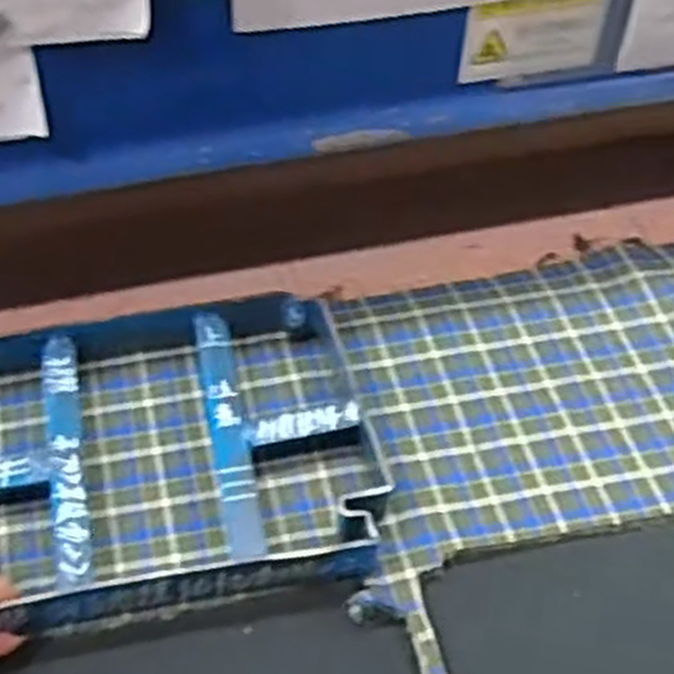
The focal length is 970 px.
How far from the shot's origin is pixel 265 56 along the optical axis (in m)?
0.621

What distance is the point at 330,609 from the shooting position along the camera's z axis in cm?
53.0

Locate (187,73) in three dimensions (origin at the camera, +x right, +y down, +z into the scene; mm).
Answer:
(-91, -156, 602)

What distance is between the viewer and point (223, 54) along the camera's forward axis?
605mm

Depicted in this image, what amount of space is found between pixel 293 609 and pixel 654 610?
0.669 feet

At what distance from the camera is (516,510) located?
0.572 metres

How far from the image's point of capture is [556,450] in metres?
0.607

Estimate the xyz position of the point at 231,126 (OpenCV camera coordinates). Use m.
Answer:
(-0.070, -0.133, 0.643)

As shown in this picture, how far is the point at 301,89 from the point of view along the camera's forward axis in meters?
0.646

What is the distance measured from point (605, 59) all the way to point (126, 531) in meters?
0.437

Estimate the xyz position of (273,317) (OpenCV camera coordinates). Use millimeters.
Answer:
(-43, -10, 645)

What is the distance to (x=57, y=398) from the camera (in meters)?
0.593

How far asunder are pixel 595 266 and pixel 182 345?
0.302 metres

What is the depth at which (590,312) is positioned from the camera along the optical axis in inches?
27.01

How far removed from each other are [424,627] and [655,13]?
1.370 ft

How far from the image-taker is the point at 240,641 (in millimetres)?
508

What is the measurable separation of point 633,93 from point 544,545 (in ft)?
1.090

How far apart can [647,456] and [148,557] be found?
309 millimetres
